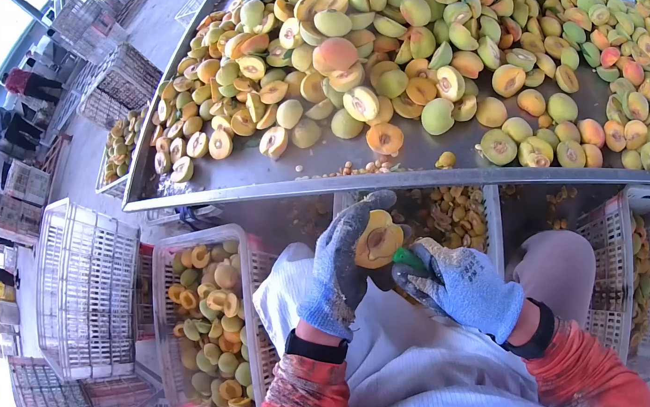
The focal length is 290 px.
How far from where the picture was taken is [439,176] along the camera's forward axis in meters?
0.40

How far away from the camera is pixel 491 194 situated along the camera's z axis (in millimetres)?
528

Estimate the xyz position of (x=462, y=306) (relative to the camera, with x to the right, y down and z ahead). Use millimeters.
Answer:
(126, 94, 228)

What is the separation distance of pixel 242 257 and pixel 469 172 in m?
0.51

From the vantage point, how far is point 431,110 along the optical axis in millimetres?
437

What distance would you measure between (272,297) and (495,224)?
1.479ft

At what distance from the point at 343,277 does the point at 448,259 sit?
101 mm

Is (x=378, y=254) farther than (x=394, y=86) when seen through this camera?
No

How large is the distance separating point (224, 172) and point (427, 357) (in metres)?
0.53

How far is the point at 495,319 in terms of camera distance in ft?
0.69

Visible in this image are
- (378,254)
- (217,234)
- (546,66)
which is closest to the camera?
(378,254)

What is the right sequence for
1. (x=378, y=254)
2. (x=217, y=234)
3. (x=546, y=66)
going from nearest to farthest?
(x=378, y=254), (x=546, y=66), (x=217, y=234)

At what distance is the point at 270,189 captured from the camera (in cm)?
48.1

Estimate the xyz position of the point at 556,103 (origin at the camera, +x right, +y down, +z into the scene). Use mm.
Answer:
(421, -198, 377)

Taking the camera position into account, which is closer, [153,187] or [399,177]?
[399,177]

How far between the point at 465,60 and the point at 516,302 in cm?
42.3

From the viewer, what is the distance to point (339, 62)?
45.5 cm

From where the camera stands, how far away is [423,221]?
2.175ft

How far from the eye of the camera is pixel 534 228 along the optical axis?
0.72 metres

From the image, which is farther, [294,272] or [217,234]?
[217,234]

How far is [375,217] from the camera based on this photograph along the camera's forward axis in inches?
11.47

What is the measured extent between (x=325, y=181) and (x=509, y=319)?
326mm

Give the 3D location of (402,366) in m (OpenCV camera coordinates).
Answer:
(0.109, 0.234, 0.355)
